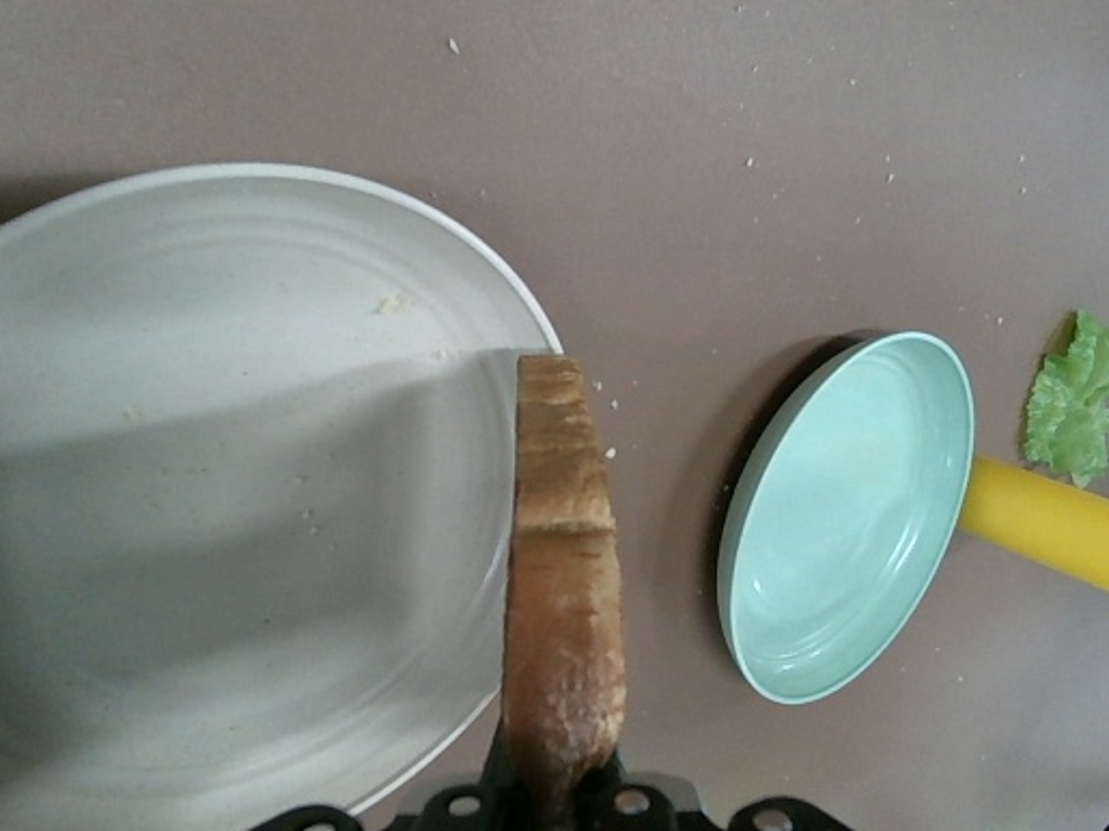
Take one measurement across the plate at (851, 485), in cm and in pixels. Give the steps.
Real span ≈ 19.6 cm
Opposite edges: (763, 693), (922, 335)
Span in pixels = √((922 - 763)² + (693 - 335)²) = 392 px
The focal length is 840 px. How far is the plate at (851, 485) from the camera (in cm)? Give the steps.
Distance = focal length × real span / span in pixels = 840 × 19.6 / 392 = 42.0 cm
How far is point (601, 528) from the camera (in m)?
0.133
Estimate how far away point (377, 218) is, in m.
0.220
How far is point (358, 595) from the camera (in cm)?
25.5
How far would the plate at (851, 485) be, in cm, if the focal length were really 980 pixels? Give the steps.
Distance = focal length × real span / span in pixels = 980 × 19.6 / 392 = 49.0 cm
